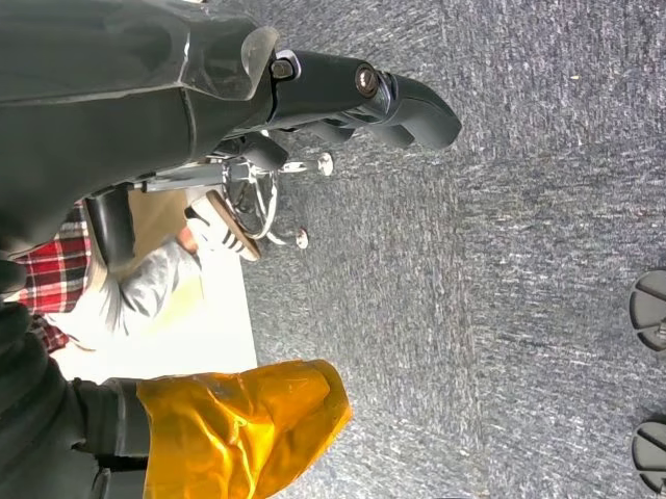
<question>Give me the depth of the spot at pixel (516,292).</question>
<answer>Around 0.687 m.</answer>
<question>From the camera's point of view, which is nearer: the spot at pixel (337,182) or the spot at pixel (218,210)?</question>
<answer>The spot at pixel (337,182).</answer>
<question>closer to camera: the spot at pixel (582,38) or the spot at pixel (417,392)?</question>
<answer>The spot at pixel (582,38).</answer>
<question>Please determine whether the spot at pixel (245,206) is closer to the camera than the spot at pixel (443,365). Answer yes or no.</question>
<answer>No.</answer>
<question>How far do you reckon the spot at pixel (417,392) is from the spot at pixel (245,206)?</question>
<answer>Around 0.659 m.</answer>
